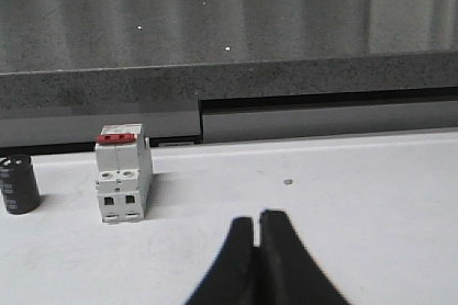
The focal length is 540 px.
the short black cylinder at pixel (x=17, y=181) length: 5.2 cm
